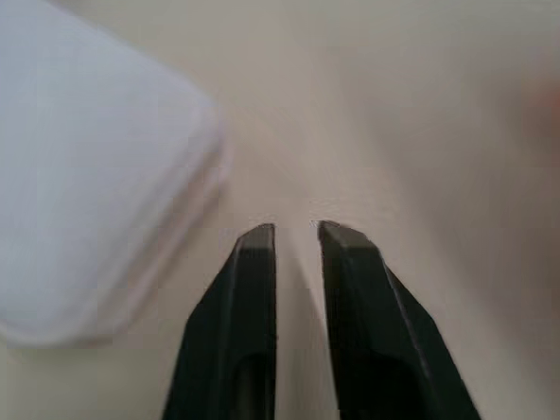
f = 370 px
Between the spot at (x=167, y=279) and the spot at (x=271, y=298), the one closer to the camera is the spot at (x=271, y=298).
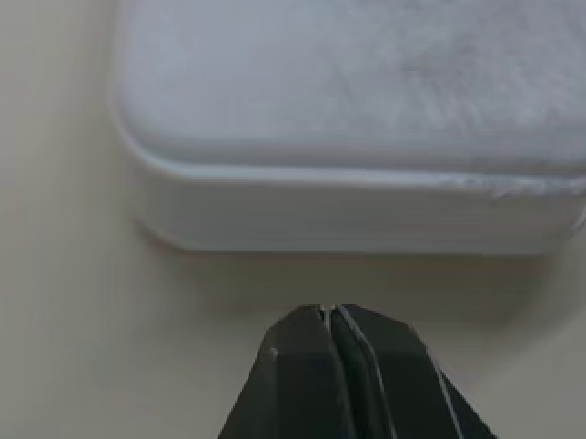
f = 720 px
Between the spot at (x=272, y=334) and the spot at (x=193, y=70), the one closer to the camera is the spot at (x=272, y=334).
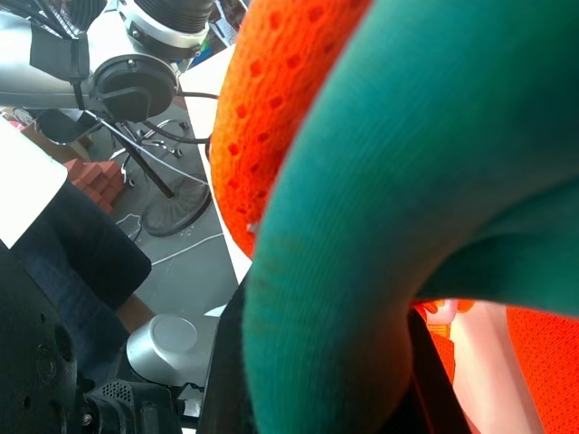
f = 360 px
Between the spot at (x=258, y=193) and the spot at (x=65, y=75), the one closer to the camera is the spot at (x=258, y=193).
